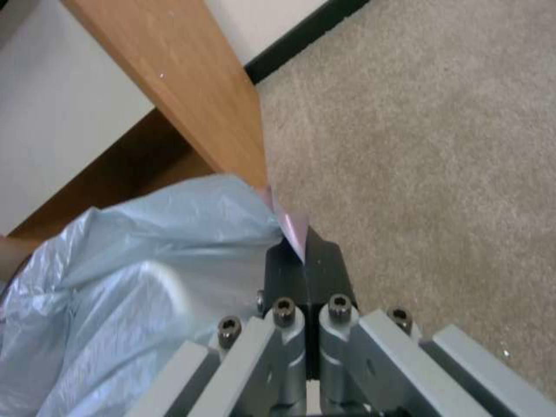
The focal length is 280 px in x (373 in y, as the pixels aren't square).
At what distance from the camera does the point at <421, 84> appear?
around 51.9 cm
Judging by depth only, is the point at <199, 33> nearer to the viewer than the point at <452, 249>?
no
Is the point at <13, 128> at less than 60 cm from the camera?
yes
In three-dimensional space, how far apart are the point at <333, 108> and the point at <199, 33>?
around 28.8 cm
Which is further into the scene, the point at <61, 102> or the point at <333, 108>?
the point at <333, 108>
